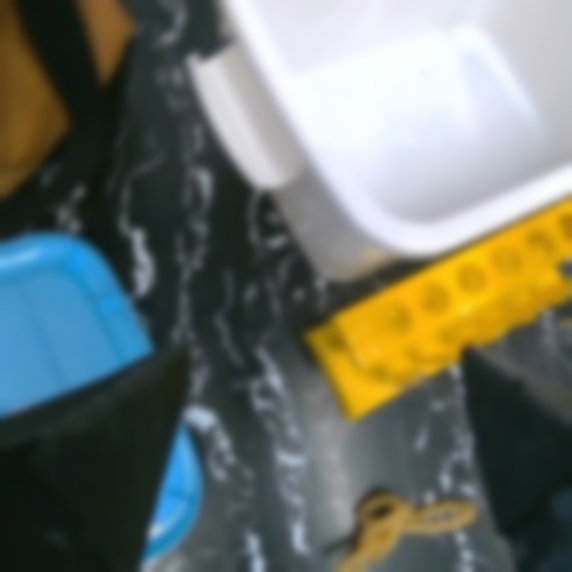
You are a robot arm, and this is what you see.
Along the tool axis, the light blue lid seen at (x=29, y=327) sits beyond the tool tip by 109 millimeters.
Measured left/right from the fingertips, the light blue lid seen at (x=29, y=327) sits 211 millimeters to the left.
